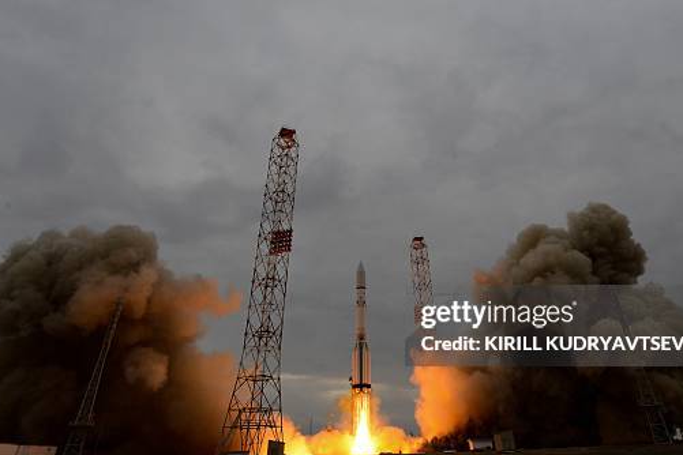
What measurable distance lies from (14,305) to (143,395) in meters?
18.2

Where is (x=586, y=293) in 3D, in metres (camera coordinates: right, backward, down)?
(32.14, -74.98, 8.68)

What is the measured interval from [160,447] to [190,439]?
12.7 ft

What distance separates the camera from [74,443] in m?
57.4

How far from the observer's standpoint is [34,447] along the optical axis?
52926 millimetres

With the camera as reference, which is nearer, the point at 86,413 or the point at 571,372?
the point at 86,413

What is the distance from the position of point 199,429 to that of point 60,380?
17466 millimetres

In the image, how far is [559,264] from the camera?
75381 millimetres

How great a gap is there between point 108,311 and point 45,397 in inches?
437

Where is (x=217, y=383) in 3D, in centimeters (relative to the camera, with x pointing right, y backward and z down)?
(-1642, -7448, 2064)

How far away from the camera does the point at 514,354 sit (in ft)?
254

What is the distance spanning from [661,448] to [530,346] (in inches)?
1118

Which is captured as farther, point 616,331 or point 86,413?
point 616,331

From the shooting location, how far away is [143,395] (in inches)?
2639

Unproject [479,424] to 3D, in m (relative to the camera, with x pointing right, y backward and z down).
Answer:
(18.89, -78.09, 27.07)

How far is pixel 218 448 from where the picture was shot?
5620cm

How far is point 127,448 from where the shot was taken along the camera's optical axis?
6370cm

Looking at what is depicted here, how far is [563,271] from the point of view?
75258 millimetres

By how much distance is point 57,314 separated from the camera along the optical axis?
6536 cm

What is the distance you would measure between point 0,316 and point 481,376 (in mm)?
61476

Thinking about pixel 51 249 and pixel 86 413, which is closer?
pixel 86 413
